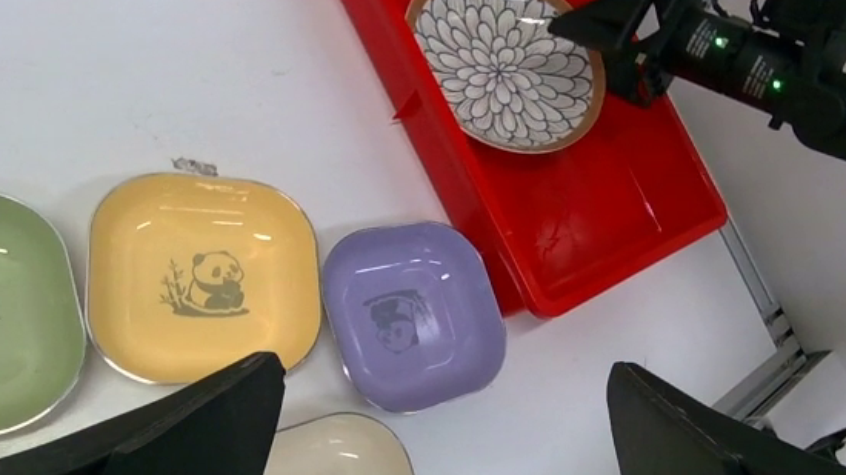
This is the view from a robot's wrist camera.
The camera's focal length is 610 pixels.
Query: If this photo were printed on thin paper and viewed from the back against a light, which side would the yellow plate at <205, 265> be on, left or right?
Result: right
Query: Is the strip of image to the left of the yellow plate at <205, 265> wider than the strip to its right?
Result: no
